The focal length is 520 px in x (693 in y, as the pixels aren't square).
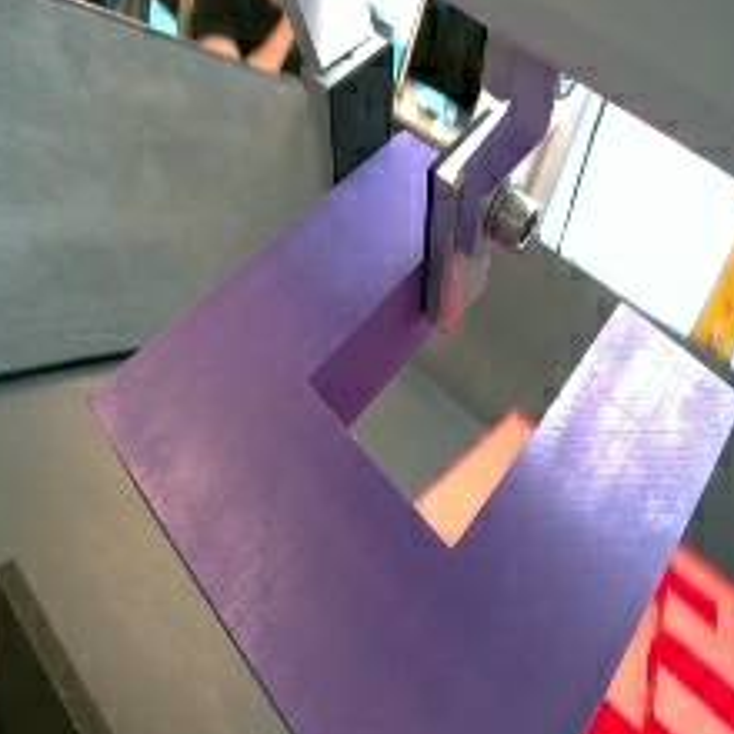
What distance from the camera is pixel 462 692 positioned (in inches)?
3.29

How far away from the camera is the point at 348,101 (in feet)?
0.433

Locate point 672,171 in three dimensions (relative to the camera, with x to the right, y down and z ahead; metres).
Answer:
(0.720, -0.346, 1.204)

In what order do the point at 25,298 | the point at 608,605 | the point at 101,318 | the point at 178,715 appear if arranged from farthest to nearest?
the point at 101,318, the point at 25,298, the point at 178,715, the point at 608,605

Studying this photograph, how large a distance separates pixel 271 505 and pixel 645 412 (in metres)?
0.078

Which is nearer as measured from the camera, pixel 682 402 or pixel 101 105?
pixel 682 402

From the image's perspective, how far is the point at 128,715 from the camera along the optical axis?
0.210 metres

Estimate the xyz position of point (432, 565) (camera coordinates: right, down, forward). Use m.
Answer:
(0.012, 0.027, 0.093)

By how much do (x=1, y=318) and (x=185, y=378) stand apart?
26.9 centimetres

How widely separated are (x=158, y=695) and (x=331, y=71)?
0.200 metres

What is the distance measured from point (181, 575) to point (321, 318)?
0.630 feet

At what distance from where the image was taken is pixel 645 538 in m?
0.095

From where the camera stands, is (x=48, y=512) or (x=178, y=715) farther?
(x=48, y=512)

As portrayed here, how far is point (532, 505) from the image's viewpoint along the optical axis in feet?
0.322

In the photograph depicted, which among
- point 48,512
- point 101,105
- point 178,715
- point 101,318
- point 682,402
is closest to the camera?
point 682,402

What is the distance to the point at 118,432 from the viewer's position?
0.105m

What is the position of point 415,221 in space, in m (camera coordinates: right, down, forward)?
(0.012, -0.028, 0.131)

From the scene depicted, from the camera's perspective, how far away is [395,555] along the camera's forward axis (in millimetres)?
94

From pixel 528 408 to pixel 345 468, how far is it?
43.5 cm

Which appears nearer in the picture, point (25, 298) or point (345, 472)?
point (345, 472)

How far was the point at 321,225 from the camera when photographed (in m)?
0.131

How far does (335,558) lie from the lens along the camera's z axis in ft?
0.306

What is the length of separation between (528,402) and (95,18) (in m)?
0.446
